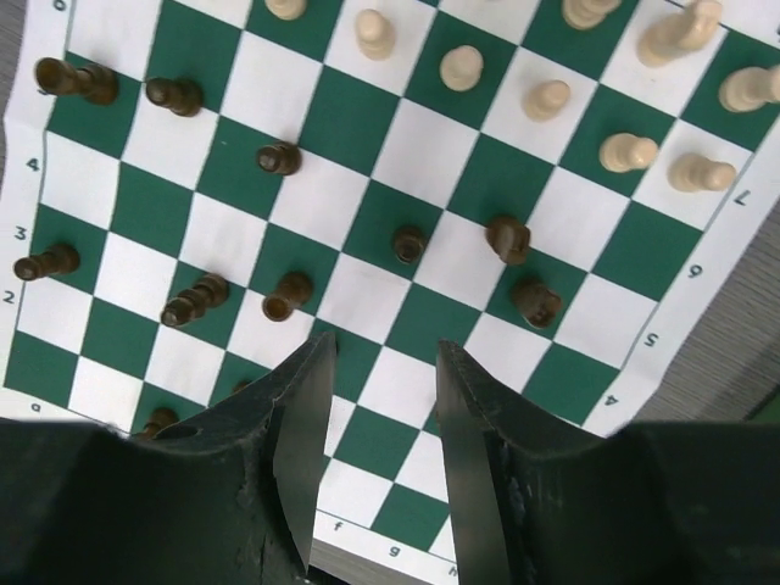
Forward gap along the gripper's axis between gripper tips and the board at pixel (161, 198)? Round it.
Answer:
~10 centimeters
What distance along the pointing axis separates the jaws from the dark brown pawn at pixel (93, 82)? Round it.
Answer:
~11 centimeters
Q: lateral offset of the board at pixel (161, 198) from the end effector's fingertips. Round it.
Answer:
11 centimeters to the left
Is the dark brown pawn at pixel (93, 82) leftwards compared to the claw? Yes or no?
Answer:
yes
